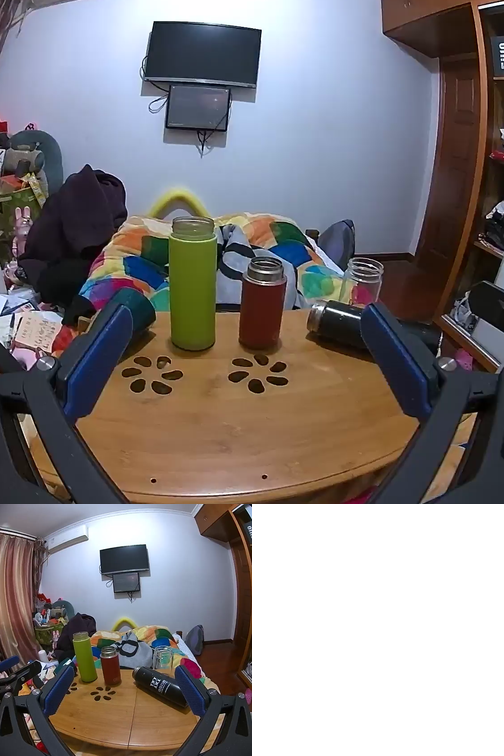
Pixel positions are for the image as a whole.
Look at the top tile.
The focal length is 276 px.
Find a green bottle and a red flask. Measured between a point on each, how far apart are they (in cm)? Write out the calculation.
Green bottle: at (193, 284), depth ≈ 34.1 cm
Red flask: at (263, 303), depth ≈ 36.0 cm
Offset in the image plane ≈ 9.5 cm
Depth offset = 36.0 - 34.1 = 1.9 cm
Distance = √(offset in the image plane² + depth offset²) = √(9.5² + 1.9²) = 9.7 cm
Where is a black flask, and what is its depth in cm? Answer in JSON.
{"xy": [341, 322], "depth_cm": 37.4}
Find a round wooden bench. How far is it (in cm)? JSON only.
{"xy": [246, 430], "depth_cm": 23.2}
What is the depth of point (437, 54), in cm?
174.1
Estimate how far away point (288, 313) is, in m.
0.486
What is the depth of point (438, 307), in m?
1.365
